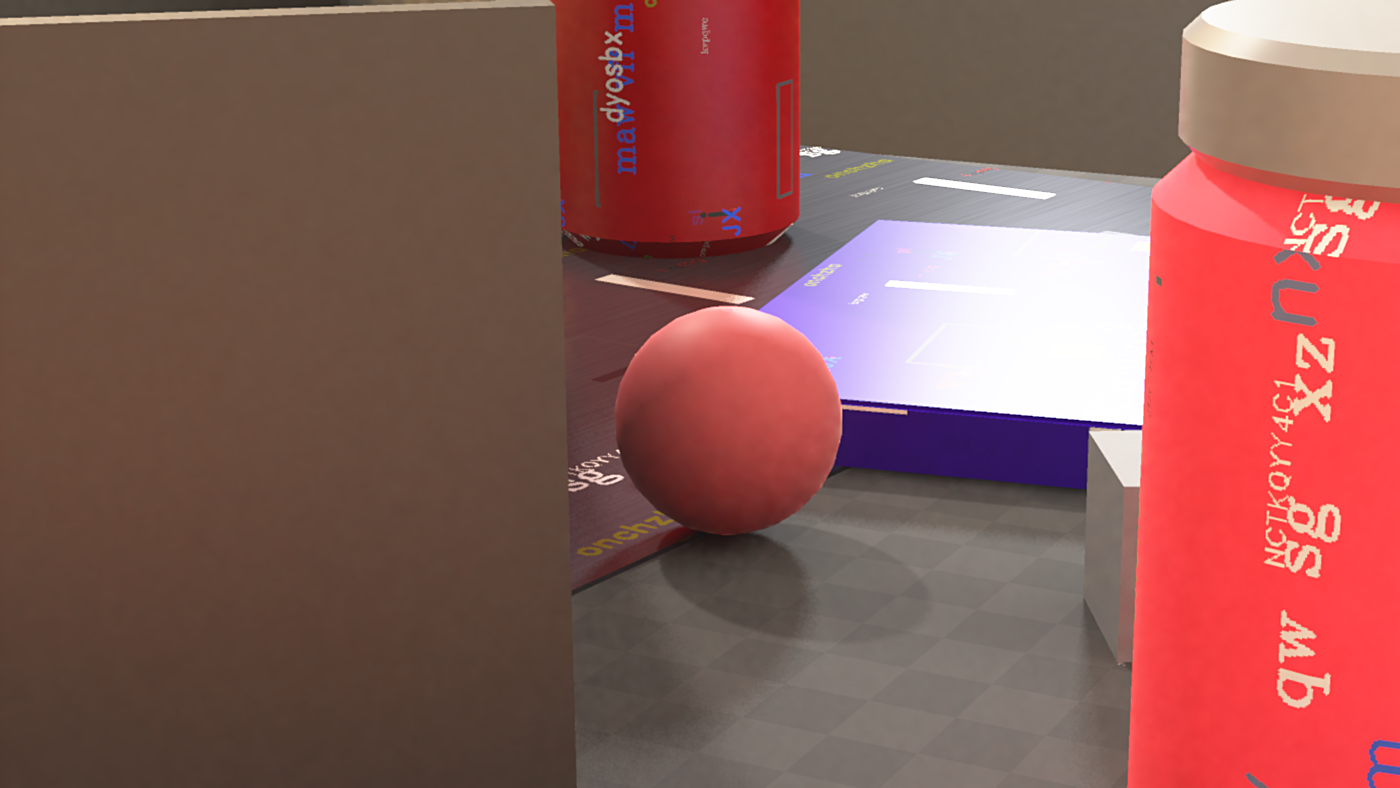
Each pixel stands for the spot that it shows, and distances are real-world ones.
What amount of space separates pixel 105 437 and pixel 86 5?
37.4 centimetres

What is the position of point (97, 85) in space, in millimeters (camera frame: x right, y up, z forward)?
(-66, 34, 267)

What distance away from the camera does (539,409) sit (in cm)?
28.7

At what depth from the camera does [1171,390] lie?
0.877 feet

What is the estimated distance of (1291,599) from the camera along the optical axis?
256 millimetres

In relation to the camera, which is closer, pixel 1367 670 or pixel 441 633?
pixel 1367 670

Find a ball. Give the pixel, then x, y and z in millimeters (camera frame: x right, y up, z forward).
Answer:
(728,420), at (5, -5, 438)

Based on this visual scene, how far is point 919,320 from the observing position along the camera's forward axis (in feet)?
1.838

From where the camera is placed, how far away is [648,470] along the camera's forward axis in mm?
447

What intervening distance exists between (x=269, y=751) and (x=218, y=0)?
0.377 meters

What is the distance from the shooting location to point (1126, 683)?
0.394 m

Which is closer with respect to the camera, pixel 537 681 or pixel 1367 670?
pixel 1367 670

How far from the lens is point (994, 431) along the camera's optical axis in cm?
48.9

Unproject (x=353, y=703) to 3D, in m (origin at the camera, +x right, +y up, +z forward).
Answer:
(-0.041, -0.037, 0.292)

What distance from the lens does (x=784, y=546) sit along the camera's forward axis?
1.506 feet

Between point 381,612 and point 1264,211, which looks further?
point 381,612

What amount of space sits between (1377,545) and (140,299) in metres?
0.137

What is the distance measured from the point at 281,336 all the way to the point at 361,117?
1.05 inches
